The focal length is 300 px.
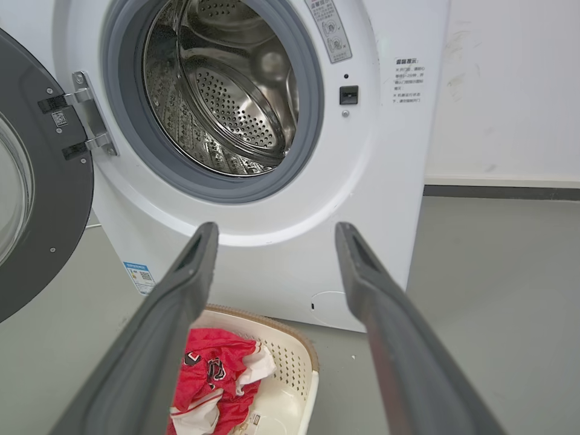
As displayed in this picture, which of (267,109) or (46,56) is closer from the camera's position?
(46,56)

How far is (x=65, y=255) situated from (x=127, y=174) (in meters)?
0.172

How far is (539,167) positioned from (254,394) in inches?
38.84

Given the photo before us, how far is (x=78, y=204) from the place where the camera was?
467 mm

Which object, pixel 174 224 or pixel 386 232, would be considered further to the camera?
pixel 174 224

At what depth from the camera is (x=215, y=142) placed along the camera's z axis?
2.538 ft

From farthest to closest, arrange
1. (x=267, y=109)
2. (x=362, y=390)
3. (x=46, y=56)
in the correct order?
(x=267, y=109)
(x=362, y=390)
(x=46, y=56)

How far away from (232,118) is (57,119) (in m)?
0.446

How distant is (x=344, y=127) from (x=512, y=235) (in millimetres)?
708

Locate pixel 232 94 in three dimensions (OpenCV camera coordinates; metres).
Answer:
(-0.153, -0.322, 0.773)

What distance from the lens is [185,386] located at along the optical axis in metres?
0.469

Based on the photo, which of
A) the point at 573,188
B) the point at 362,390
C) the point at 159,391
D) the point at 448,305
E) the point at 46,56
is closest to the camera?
the point at 159,391

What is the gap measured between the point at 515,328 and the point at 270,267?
507 millimetres

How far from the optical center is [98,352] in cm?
64.5

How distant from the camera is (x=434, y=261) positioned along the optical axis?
2.596 feet

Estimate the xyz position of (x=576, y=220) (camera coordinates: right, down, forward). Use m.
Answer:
(0.793, 0.009, 0.854)

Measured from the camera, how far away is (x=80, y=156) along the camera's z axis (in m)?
0.456

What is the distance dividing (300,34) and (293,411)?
570 millimetres

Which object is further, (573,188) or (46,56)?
(573,188)

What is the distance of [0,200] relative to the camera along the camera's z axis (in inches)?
14.89

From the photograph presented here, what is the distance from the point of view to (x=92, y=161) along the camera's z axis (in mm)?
480

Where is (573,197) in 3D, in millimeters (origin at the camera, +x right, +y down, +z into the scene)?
(847, -59, 922)

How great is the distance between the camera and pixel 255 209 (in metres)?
0.507
